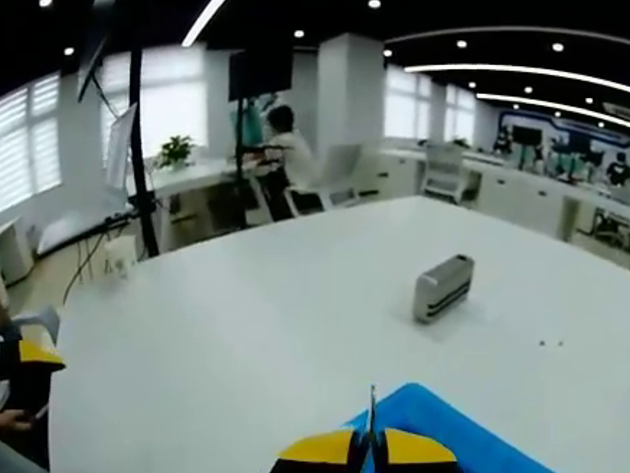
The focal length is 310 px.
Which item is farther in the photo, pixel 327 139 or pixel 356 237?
pixel 327 139

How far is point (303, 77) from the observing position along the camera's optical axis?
4609mm

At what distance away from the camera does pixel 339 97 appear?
12.916 ft

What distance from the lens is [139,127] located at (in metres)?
0.710

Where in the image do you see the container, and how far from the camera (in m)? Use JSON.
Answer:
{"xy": [492, 467], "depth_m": 0.149}

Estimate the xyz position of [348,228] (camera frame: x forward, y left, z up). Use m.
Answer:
(0.755, -0.081, 0.020)

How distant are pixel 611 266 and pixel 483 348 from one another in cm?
62.0

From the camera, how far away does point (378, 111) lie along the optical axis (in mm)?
4279

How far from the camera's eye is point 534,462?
0.404 feet

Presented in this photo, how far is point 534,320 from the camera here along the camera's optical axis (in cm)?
35.6

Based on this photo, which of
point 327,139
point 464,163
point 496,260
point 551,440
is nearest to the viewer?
point 551,440

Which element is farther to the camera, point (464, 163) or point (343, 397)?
point (464, 163)

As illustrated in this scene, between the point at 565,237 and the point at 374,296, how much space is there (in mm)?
2781

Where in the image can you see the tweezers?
[372,437]

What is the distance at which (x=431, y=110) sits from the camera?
570.4cm

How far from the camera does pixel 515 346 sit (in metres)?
0.310

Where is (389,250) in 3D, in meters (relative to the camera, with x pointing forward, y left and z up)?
(0.619, -0.154, -0.027)

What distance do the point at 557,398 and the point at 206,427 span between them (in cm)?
37.0

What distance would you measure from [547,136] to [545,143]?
222mm
